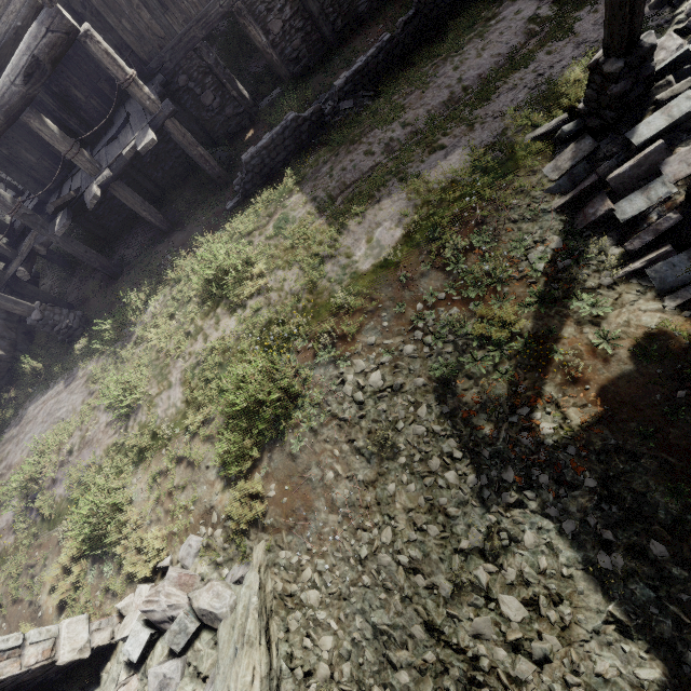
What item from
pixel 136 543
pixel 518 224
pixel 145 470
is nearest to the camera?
pixel 518 224

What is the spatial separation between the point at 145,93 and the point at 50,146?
420cm

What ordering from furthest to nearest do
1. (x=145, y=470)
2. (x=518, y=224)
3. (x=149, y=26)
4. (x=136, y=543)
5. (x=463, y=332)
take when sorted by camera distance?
1. (x=149, y=26)
2. (x=145, y=470)
3. (x=136, y=543)
4. (x=518, y=224)
5. (x=463, y=332)

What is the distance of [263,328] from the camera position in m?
7.12

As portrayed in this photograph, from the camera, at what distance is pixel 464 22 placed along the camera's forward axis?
26.0 ft

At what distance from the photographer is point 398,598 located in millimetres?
4344

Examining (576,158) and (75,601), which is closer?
(576,158)

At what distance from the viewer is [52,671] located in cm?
538

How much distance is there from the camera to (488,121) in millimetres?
6609

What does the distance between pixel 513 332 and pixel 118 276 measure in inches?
464

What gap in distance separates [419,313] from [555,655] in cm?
441

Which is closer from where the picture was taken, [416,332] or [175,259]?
[416,332]

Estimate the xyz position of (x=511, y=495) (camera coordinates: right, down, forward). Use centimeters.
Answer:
(202, 182, 421)

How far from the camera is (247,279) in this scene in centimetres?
809

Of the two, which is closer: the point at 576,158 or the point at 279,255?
the point at 576,158

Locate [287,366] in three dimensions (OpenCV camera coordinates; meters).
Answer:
(-1.02, 0.37, 6.11)

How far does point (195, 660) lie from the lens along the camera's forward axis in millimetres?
4844

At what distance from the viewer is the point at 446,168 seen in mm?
6625

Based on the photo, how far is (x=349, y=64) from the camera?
10.1 metres

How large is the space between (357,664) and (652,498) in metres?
3.93

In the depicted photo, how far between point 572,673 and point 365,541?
2450mm

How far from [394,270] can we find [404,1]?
9.05 metres

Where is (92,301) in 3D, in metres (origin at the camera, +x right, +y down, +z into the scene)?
(-8.35, -1.44, 11.40)
